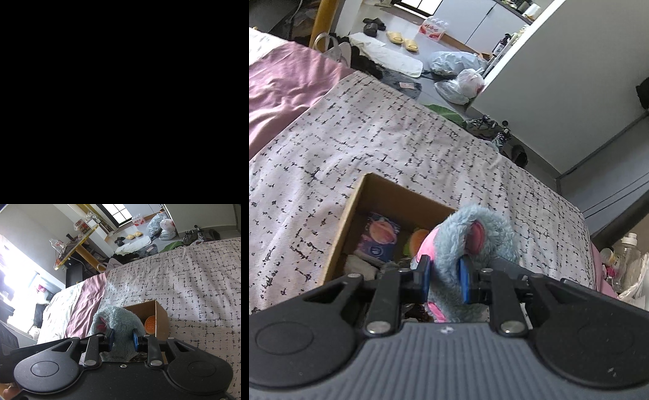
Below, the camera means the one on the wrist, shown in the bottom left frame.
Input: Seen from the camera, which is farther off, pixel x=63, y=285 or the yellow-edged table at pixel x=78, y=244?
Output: pixel x=63, y=285
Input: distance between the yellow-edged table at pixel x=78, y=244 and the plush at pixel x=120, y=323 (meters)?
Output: 0.725 metres
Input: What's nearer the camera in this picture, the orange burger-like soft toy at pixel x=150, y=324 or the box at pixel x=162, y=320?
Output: the box
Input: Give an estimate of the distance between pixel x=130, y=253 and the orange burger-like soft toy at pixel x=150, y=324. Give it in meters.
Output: 1.356 metres
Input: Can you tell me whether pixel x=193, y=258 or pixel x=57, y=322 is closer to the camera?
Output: pixel x=193, y=258
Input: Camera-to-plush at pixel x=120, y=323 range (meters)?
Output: 0.130 metres
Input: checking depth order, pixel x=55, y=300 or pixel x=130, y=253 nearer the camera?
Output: pixel x=55, y=300
